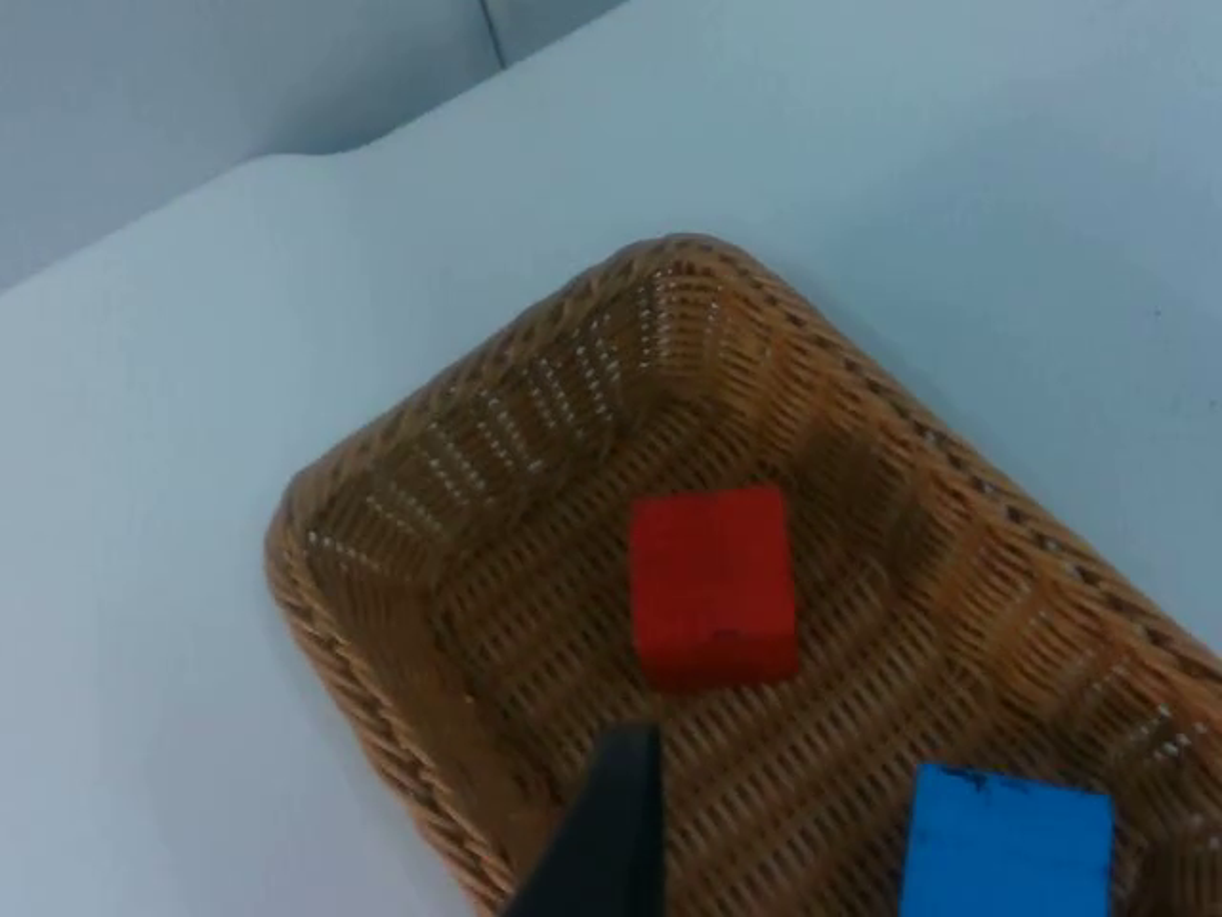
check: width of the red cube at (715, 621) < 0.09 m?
yes
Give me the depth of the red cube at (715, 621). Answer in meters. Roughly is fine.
roughly 0.35 m
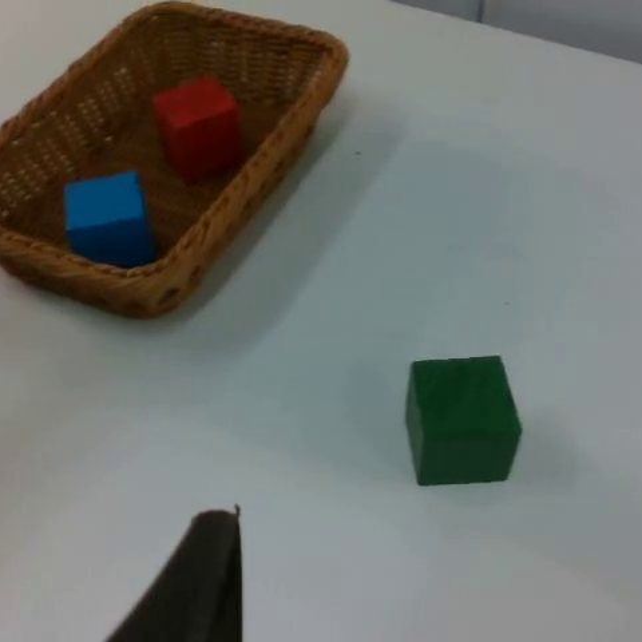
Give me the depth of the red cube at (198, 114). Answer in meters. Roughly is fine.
roughly 0.58 m
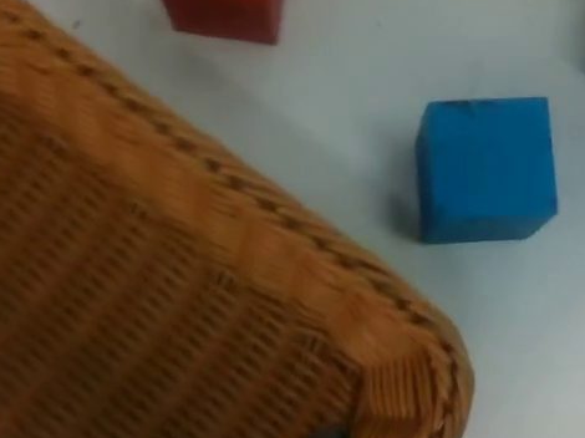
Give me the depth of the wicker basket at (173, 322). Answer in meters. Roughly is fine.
roughly 0.33 m
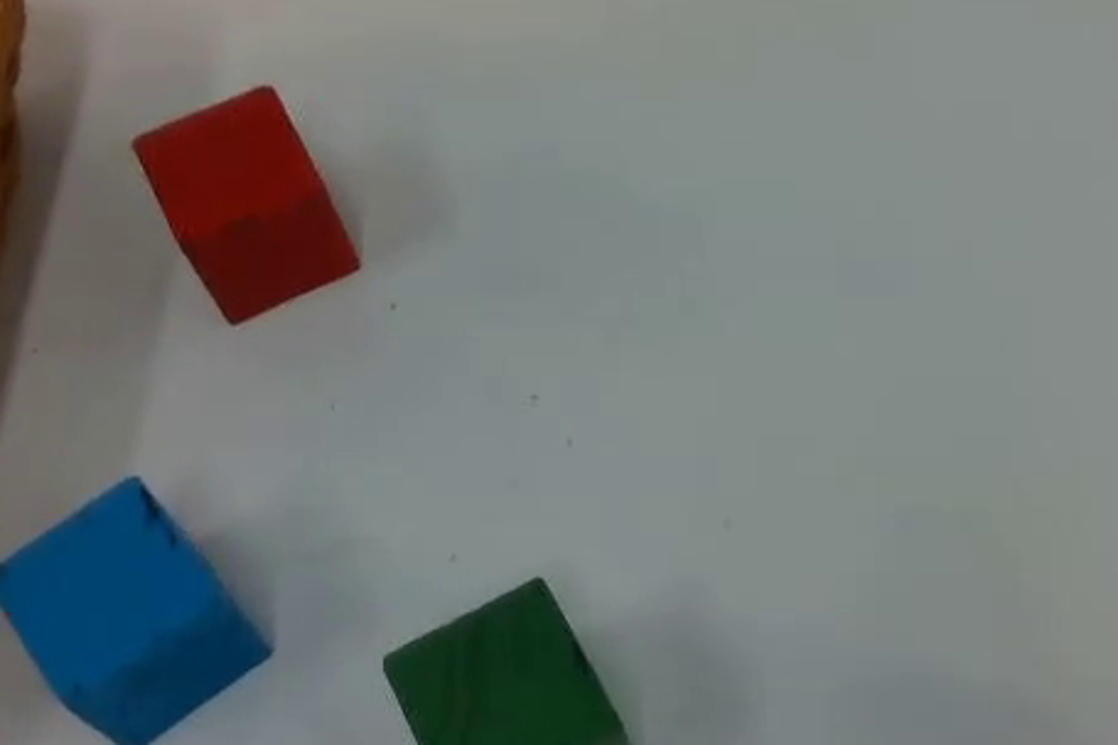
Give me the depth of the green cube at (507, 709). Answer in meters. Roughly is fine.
roughly 0.39 m
